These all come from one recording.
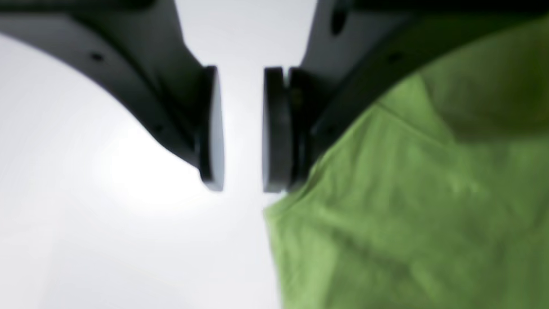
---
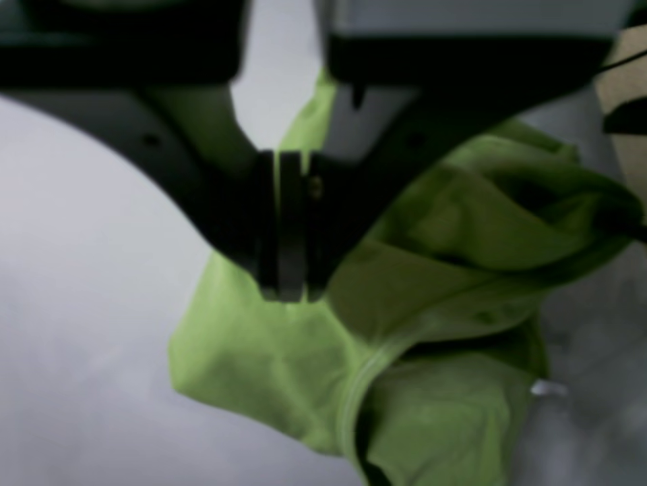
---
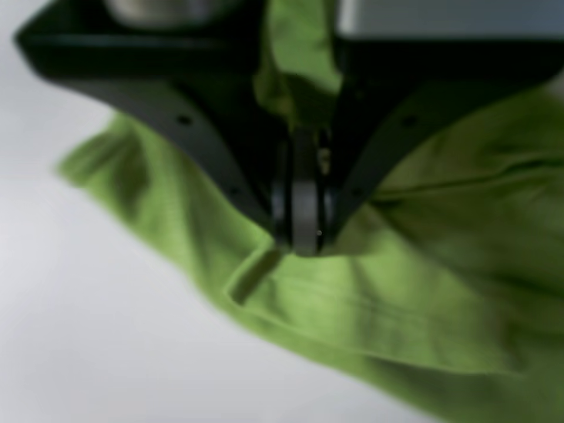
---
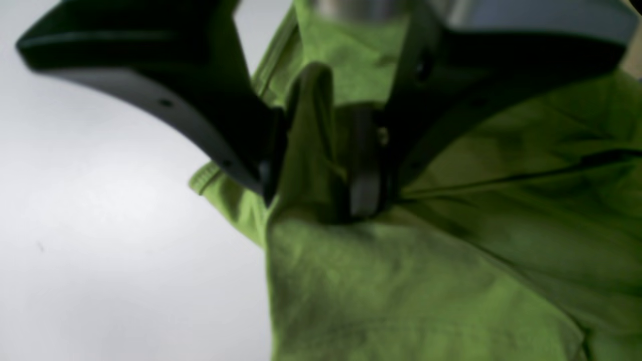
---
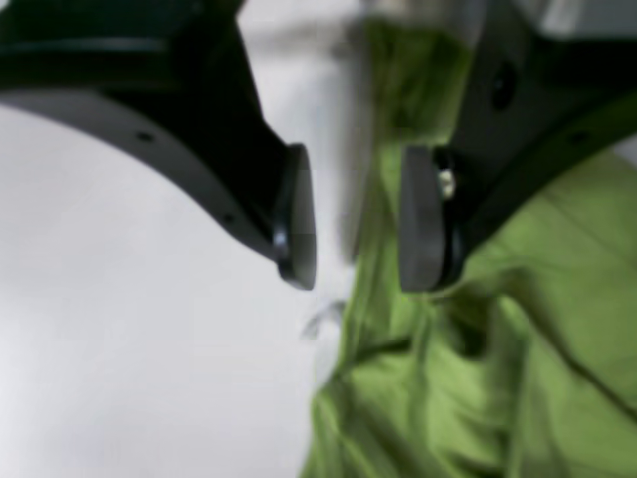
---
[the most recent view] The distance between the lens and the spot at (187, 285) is 5.6 inches.
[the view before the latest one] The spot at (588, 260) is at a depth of 4.9 inches.
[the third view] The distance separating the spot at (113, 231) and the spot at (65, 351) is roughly 1.8 inches.
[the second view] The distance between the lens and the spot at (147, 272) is 8.2 inches.
